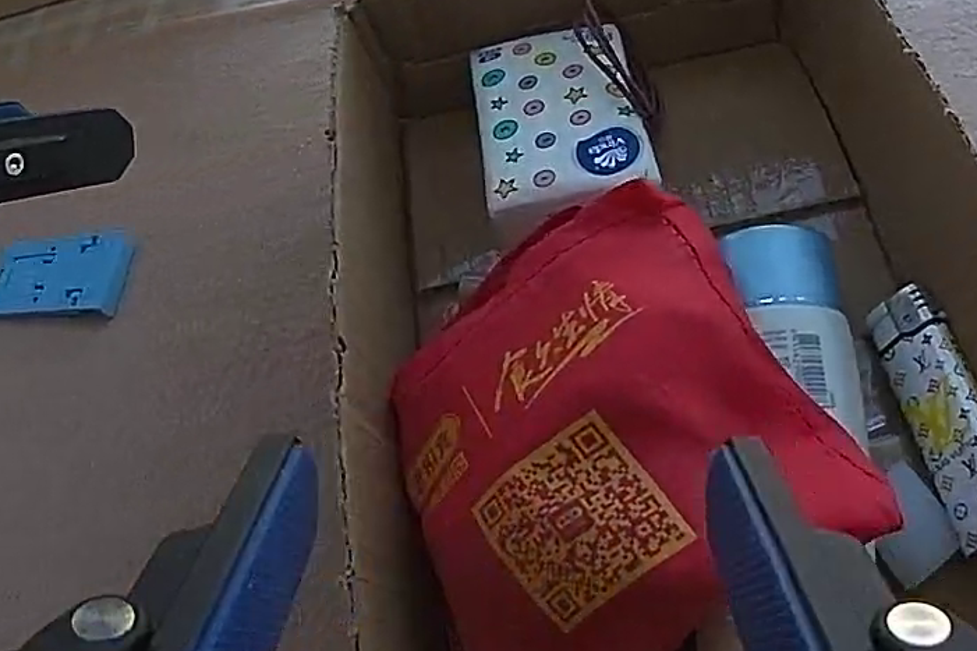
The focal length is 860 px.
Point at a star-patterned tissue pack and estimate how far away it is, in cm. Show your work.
Position in the image: (554, 131)
Edge pixels: (478, 136), (631, 99)
Size in pixels = sqrt((631 - 478)^2 + (136 - 99)^2) = 157 px
True size: about 5.1 cm
Depth = focal length * true size / size in pixels = 860 * 5.1 / 157 = 27.9 cm
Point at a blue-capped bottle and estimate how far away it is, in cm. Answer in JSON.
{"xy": [790, 299], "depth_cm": 22.5}
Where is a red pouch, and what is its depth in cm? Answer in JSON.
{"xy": [588, 466], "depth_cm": 17.3}
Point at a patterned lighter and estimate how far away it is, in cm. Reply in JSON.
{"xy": [951, 438], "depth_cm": 20.2}
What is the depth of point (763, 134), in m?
0.292
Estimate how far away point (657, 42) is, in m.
0.313
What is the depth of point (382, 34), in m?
0.299
